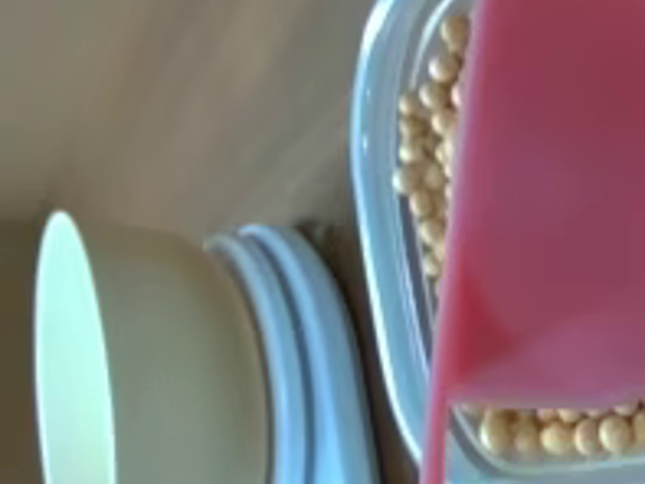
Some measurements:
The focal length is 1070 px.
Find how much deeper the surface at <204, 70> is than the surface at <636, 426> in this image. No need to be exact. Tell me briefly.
The surface at <204, 70> is 42 centimetres farther back.
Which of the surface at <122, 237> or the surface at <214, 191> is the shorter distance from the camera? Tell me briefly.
Should be the surface at <122, 237>.
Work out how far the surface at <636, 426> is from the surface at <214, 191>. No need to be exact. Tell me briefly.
Best guess: 43 centimetres.
